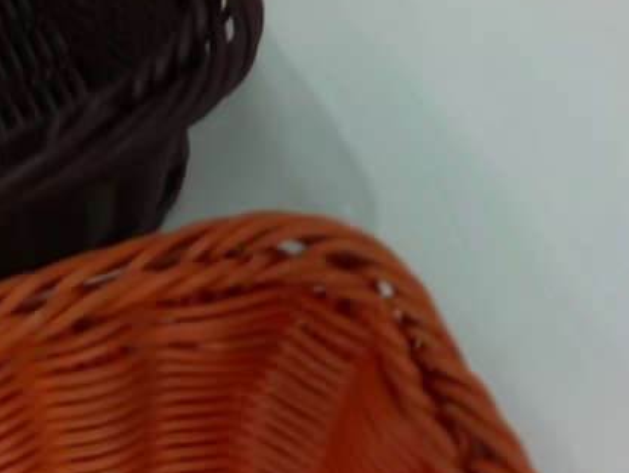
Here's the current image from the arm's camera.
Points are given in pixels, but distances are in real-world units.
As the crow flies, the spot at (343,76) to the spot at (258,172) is 56 millimetres.
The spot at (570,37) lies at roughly 386 millimetres from the camera.
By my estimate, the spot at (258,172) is 349 millimetres from the camera.
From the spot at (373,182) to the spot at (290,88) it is 52 millimetres.
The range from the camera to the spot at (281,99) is 363 millimetres.
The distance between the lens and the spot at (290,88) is 366 millimetres.
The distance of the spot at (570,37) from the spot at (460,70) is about 52 millimetres.
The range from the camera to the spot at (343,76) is 370 millimetres.
